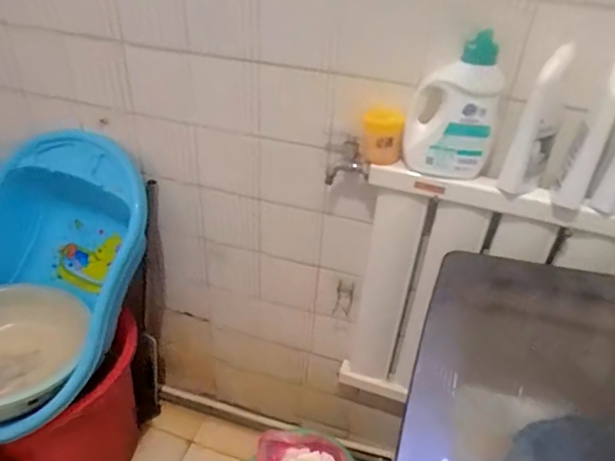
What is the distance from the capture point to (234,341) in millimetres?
1501

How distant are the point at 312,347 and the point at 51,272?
822mm

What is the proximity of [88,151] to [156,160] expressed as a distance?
7.26 inches

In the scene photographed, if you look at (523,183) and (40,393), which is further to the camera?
(40,393)

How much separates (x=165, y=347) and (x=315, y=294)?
64.0 cm

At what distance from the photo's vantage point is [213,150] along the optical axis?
1.13 meters

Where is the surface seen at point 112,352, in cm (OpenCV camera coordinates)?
(-52.8, 33.0, 127.6)

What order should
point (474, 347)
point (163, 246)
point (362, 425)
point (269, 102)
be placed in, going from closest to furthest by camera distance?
1. point (474, 347)
2. point (269, 102)
3. point (163, 246)
4. point (362, 425)

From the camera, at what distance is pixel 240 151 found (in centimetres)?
110.2

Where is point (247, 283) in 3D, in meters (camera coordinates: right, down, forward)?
(-0.167, 0.147, 1.318)

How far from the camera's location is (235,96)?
101.7cm

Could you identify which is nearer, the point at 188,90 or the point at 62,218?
the point at 188,90

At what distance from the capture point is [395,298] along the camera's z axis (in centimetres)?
111.9

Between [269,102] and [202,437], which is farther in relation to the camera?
[202,437]

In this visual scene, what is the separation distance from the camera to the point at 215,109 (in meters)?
1.04

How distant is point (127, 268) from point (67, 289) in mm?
392

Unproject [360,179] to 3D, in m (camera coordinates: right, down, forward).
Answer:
(0.107, -0.103, 0.951)

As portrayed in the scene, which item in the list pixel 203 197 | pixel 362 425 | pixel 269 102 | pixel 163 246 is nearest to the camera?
pixel 269 102

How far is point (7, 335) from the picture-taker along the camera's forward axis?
129.8 cm

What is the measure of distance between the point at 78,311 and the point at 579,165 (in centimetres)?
130.2

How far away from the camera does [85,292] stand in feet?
4.53

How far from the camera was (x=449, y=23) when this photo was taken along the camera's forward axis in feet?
2.80

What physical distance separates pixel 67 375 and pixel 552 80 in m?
1.12
